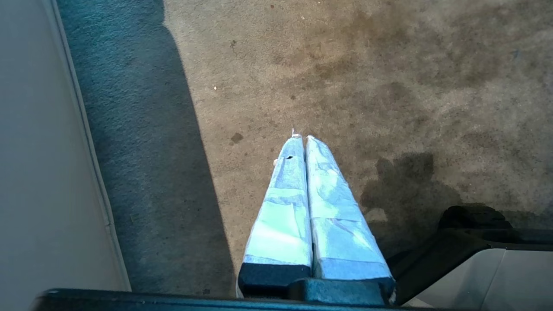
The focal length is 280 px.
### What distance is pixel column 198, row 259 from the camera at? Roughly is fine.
Close to 0.59 metres.

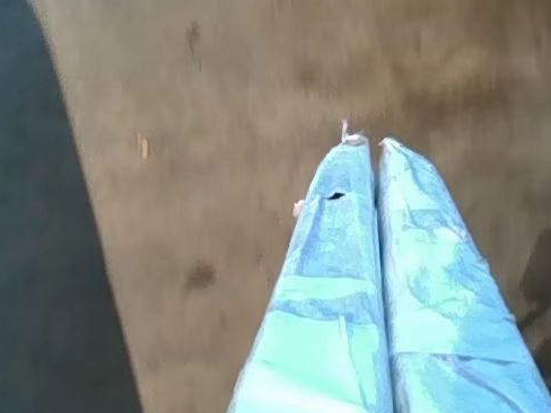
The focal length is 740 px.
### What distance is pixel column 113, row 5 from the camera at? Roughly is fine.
Close to 0.57 metres.

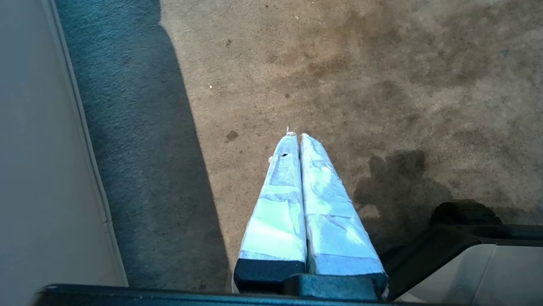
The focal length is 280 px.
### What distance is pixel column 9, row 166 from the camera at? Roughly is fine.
Close to 0.29 metres.

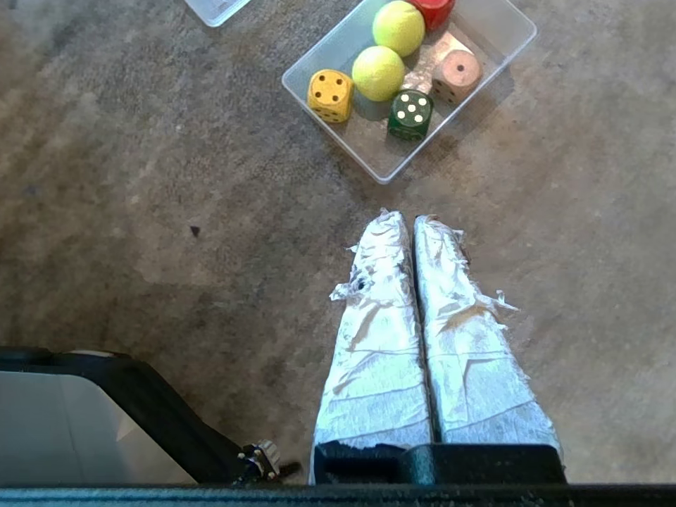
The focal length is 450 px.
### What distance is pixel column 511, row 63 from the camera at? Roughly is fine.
Close to 0.61 metres.

